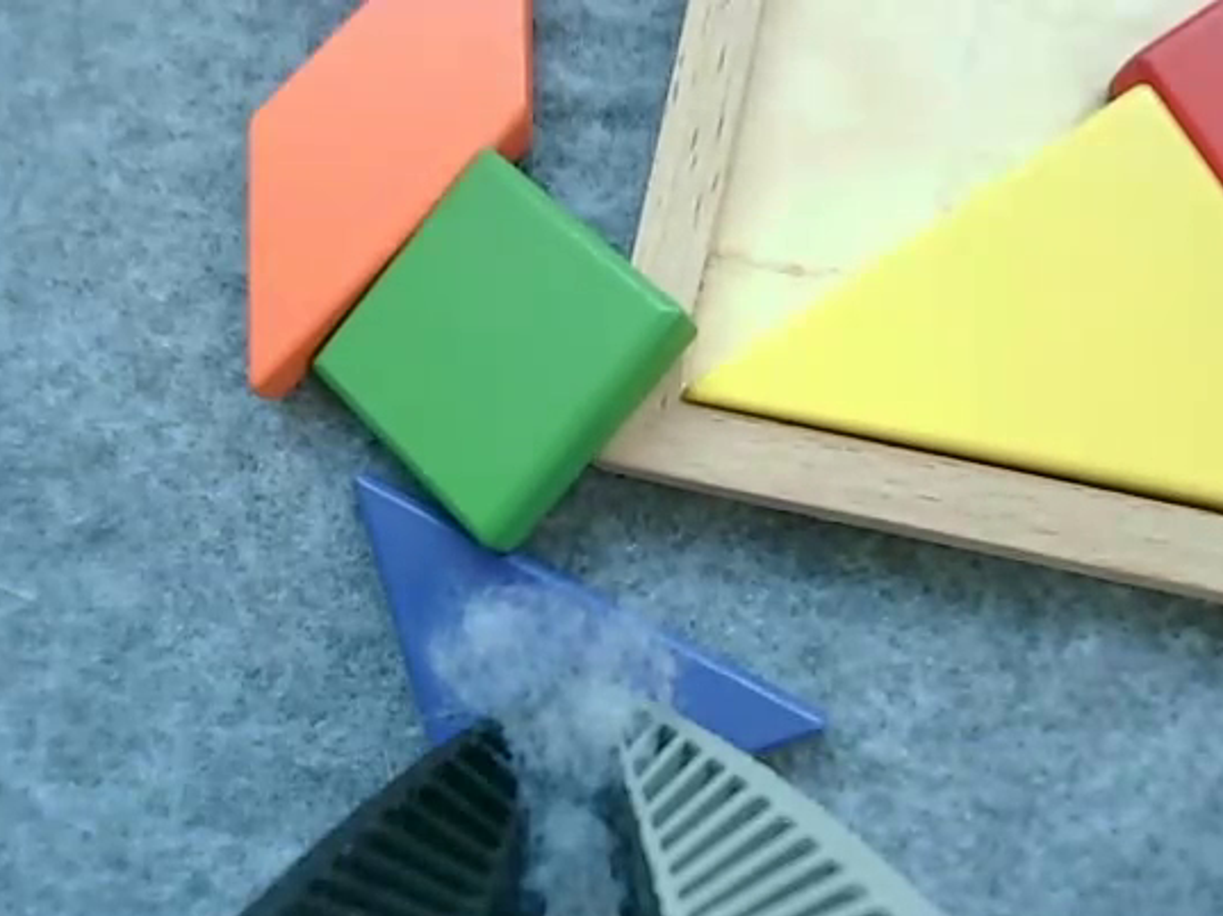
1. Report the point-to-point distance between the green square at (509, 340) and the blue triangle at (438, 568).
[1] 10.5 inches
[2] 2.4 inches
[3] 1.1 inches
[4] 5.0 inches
[3] 1.1 inches
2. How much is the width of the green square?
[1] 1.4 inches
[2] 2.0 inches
[1] 1.4 inches
